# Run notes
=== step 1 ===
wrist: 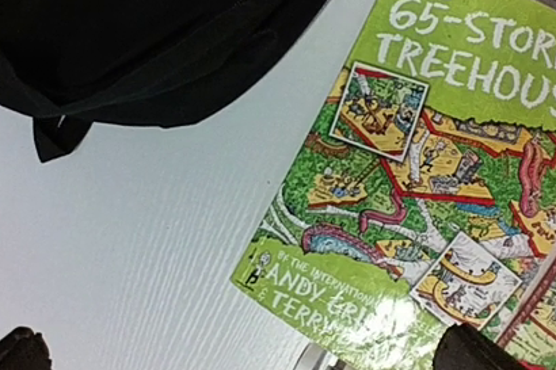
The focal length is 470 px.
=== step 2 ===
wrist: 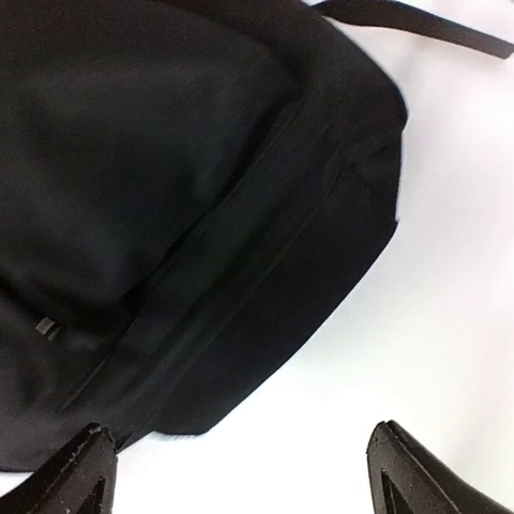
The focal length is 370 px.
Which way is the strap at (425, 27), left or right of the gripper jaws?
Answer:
Right.
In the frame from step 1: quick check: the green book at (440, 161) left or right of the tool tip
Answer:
Right.
